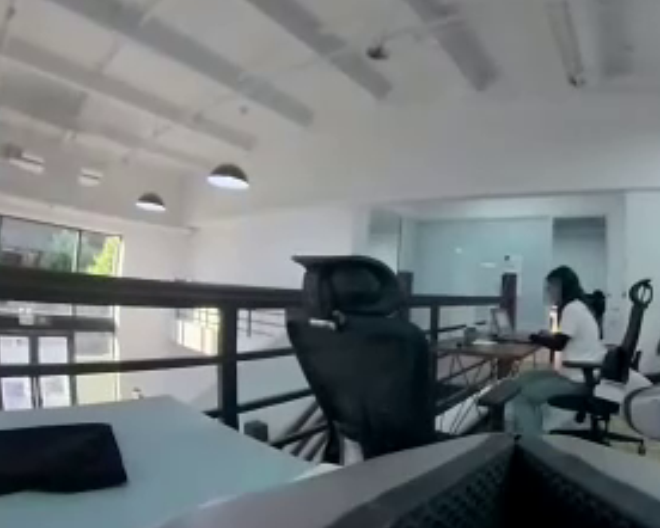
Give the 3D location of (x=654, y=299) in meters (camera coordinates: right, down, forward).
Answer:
(2.887, 0.375, 2.366)

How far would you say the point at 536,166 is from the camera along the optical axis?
3335mm

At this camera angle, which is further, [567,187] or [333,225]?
[333,225]

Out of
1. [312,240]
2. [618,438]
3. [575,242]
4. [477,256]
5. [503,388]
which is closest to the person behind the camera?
[503,388]

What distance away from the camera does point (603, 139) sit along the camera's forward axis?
2.797 metres

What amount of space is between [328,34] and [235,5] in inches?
41.43

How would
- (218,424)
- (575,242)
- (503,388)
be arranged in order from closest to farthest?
(218,424) < (503,388) < (575,242)

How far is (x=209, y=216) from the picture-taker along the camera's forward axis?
304.22 inches

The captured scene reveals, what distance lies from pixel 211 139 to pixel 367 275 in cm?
605.1

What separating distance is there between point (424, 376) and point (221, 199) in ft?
24.043

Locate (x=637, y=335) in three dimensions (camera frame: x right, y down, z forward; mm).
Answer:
(1674, 448, 1497)

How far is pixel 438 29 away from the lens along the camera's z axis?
3.055 meters

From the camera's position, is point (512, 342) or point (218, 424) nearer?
point (218, 424)

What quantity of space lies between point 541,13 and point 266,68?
3.519 m

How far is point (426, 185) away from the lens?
14.292 feet

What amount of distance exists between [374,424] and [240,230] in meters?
6.405

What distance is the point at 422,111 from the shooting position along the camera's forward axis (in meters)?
4.521

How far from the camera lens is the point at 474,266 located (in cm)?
495.3

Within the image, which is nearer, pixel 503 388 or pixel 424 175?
pixel 503 388

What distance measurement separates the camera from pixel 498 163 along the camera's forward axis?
367.5cm

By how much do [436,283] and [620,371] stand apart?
391.9 centimetres

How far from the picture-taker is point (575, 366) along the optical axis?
5.313ft

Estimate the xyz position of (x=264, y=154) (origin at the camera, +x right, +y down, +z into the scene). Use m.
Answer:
(-1.259, -1.959, 6.916)
